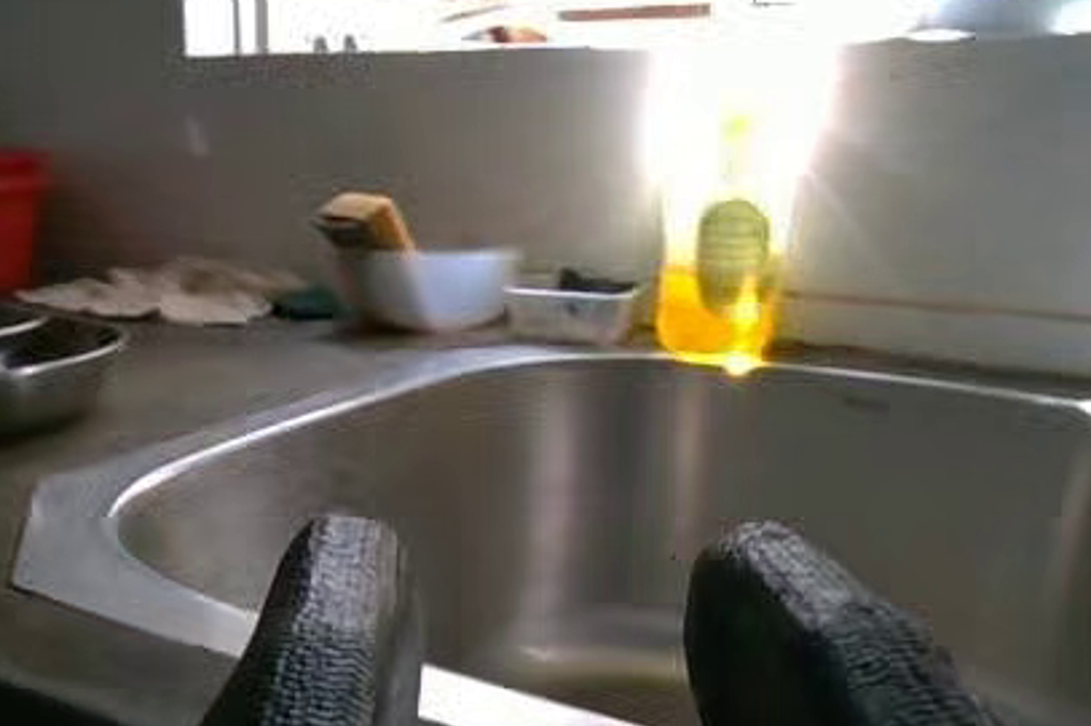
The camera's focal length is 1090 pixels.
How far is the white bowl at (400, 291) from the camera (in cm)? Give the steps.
Real size ≈ 11.0 cm
Endpoints: (339, 293), (503, 288)
Apparent size = √((503 − 339)² + (293 − 288)²) = 164 px
Depth = focal length × real size / apparent size = 1090 × 11.0 / 164 = 73.1 cm
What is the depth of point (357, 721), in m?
0.067
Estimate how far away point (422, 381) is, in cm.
58.5
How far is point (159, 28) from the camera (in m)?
0.910
